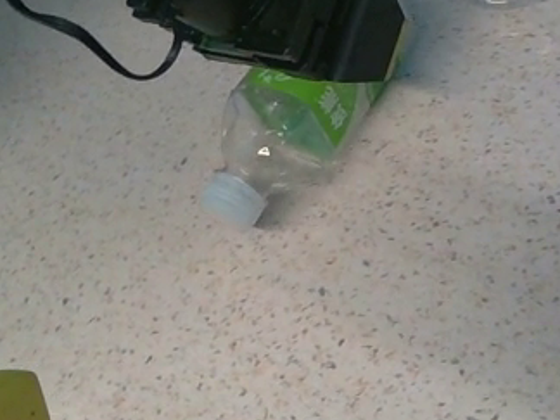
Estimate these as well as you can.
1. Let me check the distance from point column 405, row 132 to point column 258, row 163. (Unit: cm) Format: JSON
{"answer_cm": 8.7}
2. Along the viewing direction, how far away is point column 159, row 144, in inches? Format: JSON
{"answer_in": 17.6}
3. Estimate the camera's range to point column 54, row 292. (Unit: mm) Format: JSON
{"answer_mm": 416}
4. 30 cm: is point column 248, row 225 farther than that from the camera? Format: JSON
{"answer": true}
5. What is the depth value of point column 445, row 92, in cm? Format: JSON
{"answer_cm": 38.2}
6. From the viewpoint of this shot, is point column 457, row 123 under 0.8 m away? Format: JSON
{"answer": true}
